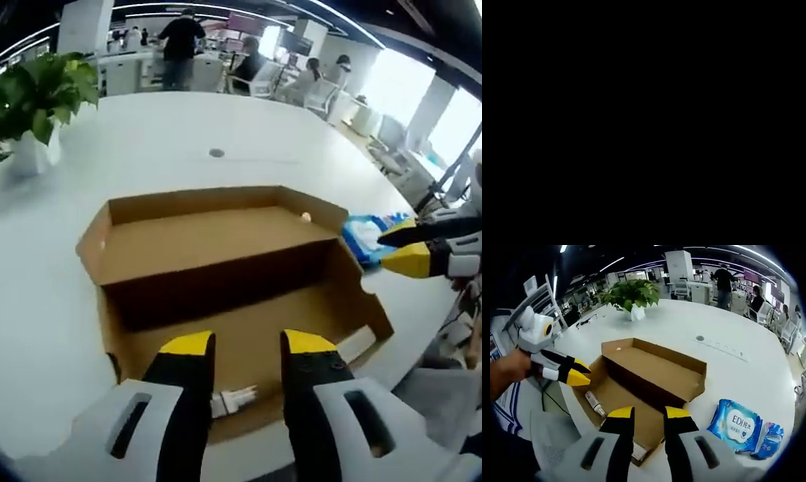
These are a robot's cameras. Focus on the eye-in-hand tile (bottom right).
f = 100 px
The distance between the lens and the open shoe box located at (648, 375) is 24.3 centimeters.
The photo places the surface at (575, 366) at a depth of 19.0 centimeters.
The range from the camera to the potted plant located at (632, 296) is 51.9 centimeters.
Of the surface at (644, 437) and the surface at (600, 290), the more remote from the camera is the surface at (600, 290).
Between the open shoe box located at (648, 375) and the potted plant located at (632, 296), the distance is 50.3 centimeters.
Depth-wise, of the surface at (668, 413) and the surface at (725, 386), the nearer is the surface at (668, 413).
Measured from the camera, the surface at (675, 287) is 256.5 centimeters away.
